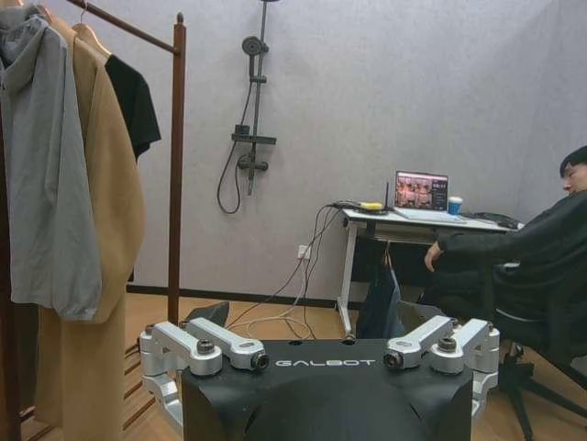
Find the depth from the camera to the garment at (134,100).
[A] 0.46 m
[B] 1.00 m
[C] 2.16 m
[B] 1.00 m
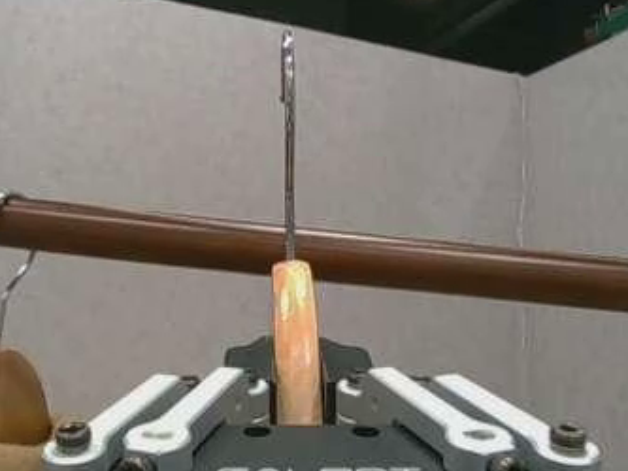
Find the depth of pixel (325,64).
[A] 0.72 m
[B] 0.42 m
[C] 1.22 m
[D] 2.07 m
[D] 2.07 m
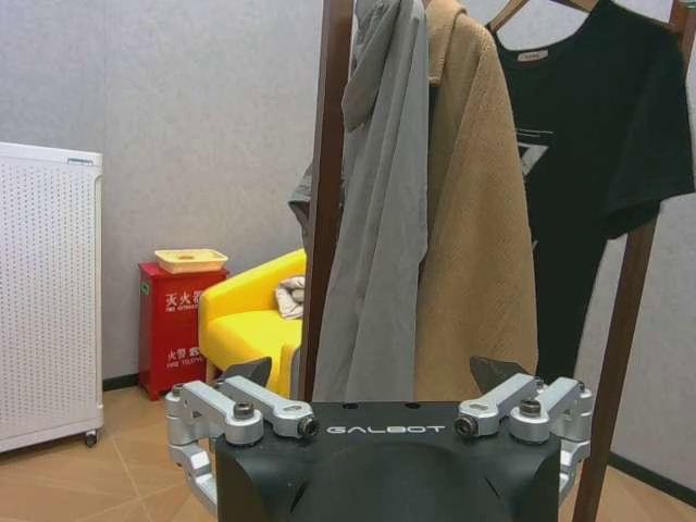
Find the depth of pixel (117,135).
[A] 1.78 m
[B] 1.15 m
[A] 1.78 m
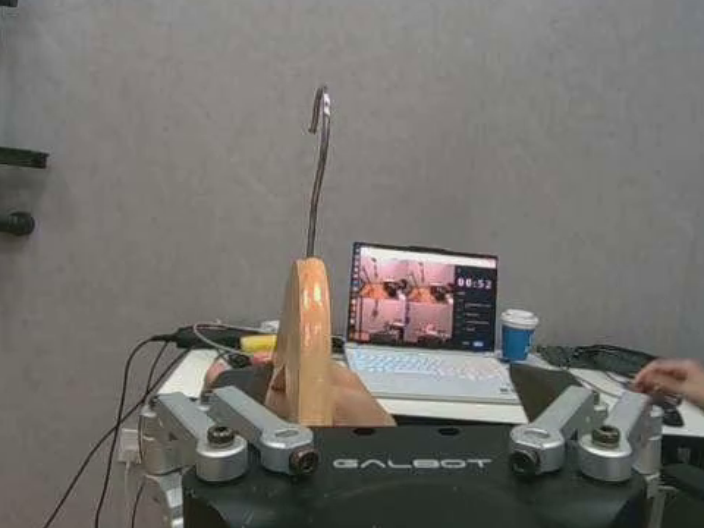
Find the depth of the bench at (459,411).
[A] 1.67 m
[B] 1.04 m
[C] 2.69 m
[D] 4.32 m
[B] 1.04 m
